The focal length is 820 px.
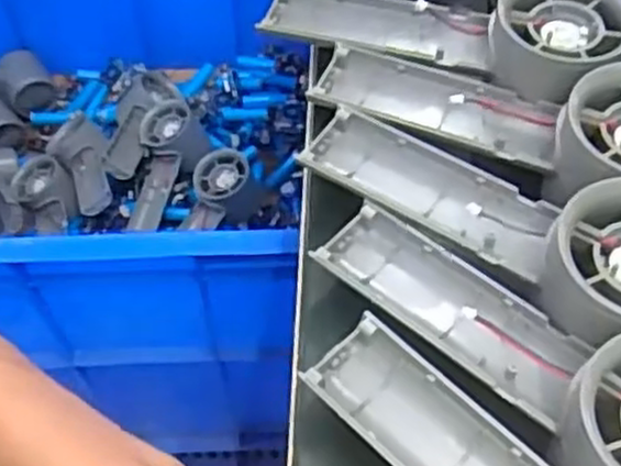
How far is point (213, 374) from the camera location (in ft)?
1.971

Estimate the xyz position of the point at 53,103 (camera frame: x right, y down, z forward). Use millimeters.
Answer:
(-280, -141, 890)

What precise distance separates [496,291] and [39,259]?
0.276m

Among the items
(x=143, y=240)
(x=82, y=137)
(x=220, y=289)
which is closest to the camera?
(x=143, y=240)

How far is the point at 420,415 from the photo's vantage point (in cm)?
27.7

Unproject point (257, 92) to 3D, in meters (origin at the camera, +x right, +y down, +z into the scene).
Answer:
(-0.057, -0.151, 0.885)

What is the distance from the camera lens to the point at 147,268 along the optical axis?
49.5 centimetres

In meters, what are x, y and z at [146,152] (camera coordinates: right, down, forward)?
(-0.163, -0.081, 0.818)

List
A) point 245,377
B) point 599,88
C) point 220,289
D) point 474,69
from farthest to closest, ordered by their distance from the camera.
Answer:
point 245,377, point 220,289, point 474,69, point 599,88

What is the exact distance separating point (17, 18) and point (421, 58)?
648 millimetres

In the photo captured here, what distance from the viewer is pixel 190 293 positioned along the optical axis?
528 millimetres

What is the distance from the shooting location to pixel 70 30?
0.888 metres

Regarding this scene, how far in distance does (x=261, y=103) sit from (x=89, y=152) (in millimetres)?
188

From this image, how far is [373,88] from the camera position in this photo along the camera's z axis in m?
0.365

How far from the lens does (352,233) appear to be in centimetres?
31.8

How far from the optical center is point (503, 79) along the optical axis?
0.346 metres

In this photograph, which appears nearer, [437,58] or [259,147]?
[437,58]

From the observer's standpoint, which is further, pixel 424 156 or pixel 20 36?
pixel 20 36

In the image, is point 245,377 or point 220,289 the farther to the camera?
point 245,377

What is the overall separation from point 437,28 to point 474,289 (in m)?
0.137

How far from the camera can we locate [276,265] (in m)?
0.493

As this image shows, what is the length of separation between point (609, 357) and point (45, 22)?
775mm

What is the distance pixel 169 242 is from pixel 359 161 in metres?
0.162
